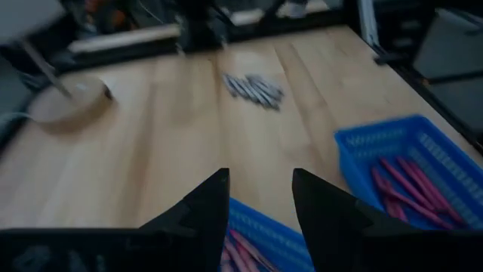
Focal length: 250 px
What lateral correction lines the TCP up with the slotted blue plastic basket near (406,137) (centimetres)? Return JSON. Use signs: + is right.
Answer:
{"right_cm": 19.4}
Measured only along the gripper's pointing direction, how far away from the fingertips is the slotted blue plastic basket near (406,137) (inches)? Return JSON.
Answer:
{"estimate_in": 7.5}
